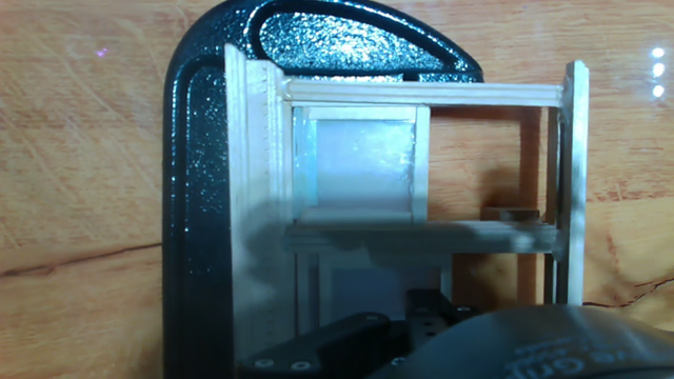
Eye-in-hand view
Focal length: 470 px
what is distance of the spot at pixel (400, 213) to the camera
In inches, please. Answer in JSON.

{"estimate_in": 8.2}

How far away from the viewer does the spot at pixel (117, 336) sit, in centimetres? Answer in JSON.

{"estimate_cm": 22.8}

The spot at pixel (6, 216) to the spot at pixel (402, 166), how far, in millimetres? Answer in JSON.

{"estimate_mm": 183}

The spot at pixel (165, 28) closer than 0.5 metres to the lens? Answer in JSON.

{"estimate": true}

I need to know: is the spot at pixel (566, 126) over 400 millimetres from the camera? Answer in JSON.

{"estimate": false}

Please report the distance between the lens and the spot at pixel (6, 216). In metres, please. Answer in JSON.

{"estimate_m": 0.219}

